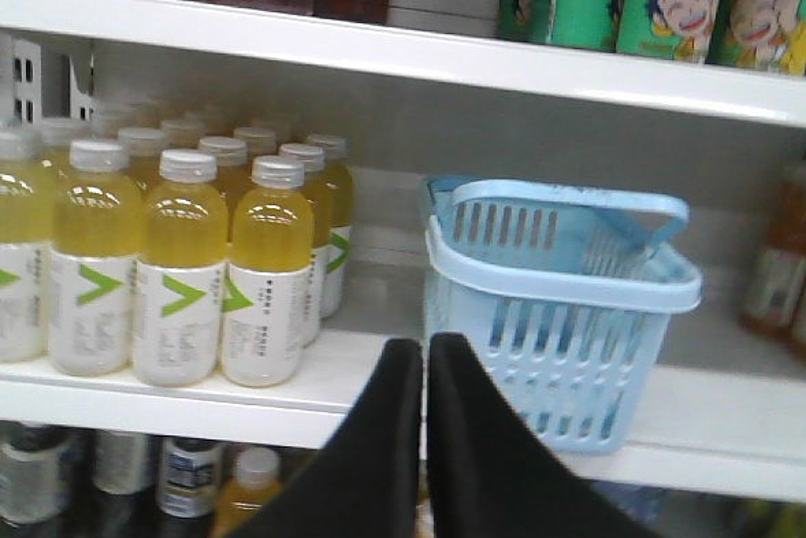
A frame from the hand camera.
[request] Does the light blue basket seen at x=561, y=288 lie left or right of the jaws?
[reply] right
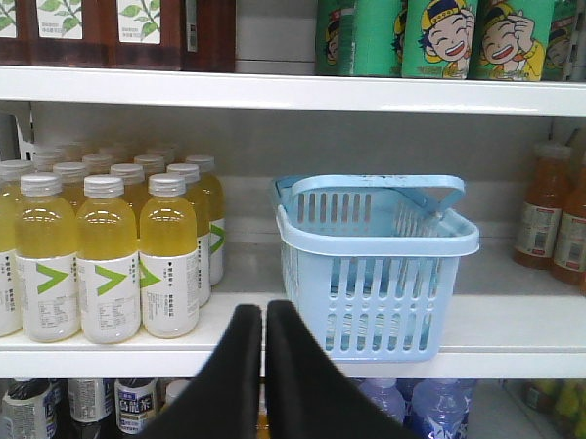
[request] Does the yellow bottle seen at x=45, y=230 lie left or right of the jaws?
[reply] left
